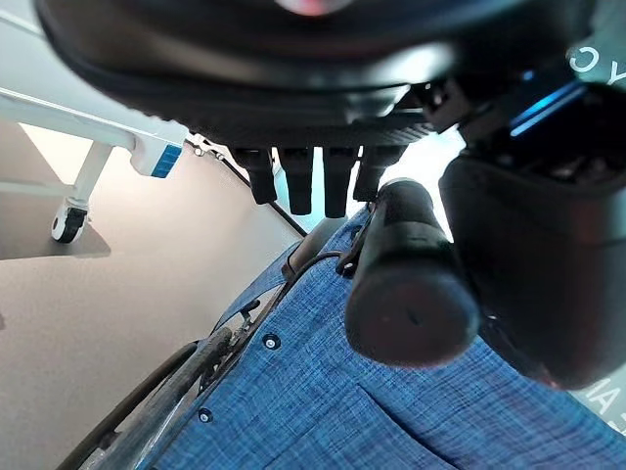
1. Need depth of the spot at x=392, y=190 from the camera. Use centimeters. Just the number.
13.2
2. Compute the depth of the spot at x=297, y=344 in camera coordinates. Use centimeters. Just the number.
26.2
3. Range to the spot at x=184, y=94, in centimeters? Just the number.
5.6
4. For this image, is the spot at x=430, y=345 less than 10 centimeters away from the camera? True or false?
True
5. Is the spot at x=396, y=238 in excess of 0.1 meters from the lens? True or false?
False
